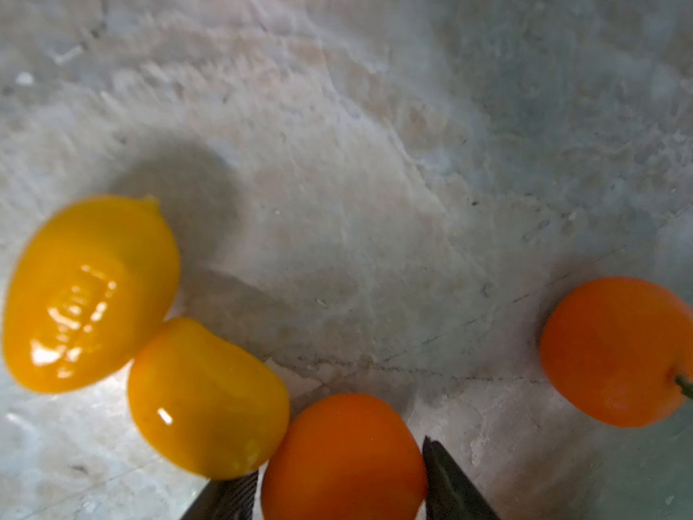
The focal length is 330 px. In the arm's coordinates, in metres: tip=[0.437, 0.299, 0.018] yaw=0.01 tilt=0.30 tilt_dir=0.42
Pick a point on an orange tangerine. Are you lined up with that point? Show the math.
Orange tangerine: pixel (344, 489)
Spot straight below the gripper: (332, 460)
Offset right in the image ≈ -0.002 m
Offset up in the image ≈ 0.010 m (measured in the arm's xy plane; from this camera angle, the point appears below the landing spot)
Image right, in the arm's axes = (cos(yaw), sin(yaw)) = (cos(0.01), sin(0.01)) = (1.000, 0.010)
Image up, in the arm's axes = (-sin(yaw), cos(yaw)) = (-0.010, 1.000)
Move = offset right × image right + offset up × image up = -0.002 × (1.000, 0.010) + 0.010 × (-0.010, 1.000) = (-0.002, 0.010) m
Goal = tip + move = (0.437, 0.299) + (-0.002, 0.010) = (0.435, 0.309) m
Length of the move = √((-0.002)² + 0.010²) = 0.010 m
Lined up (within 0.02 m)? 0.010 < 0.02, so yes
